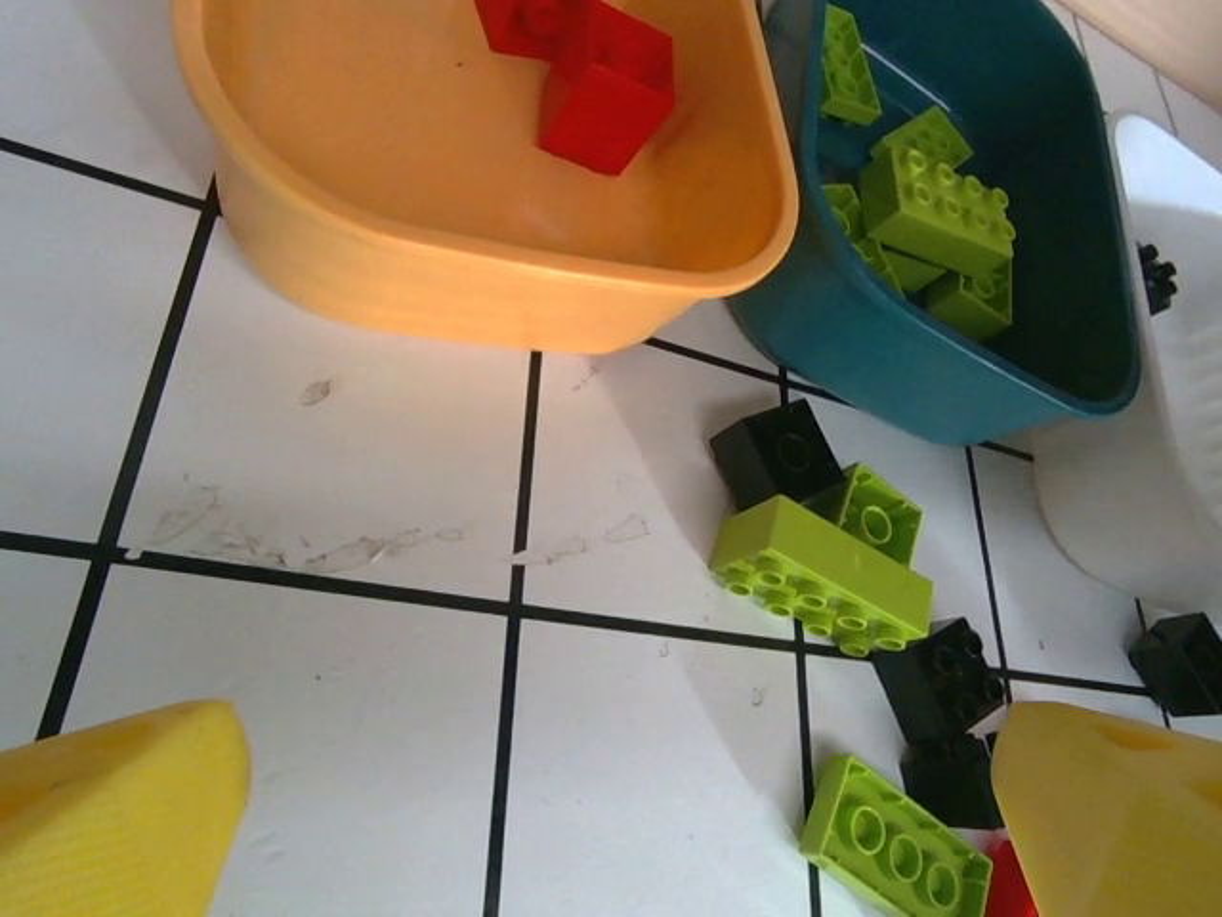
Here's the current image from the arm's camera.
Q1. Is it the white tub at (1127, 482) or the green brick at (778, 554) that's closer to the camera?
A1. the green brick

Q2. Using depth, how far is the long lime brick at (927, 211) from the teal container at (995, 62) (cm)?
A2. 15.7 cm

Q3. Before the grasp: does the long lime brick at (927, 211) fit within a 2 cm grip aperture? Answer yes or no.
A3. no

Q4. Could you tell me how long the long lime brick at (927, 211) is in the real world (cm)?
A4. 6.6 cm

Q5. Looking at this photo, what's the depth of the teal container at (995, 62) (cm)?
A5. 38.0 cm

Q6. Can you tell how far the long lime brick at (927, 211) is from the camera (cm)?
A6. 29.0 cm

